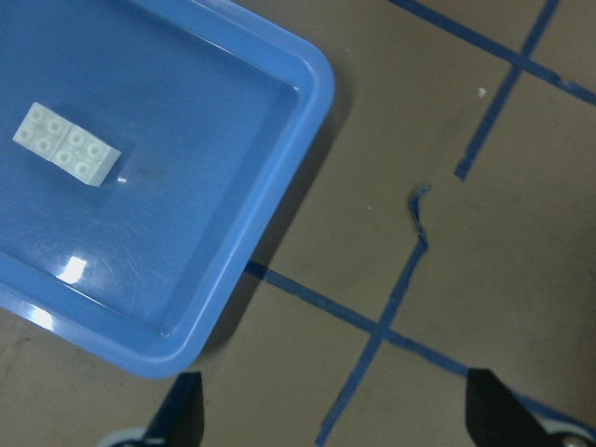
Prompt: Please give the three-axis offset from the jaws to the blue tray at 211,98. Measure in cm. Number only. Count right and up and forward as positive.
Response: -8.1, 13.9, 18.9

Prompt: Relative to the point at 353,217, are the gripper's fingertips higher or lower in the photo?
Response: lower

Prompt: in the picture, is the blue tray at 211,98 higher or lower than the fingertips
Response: higher

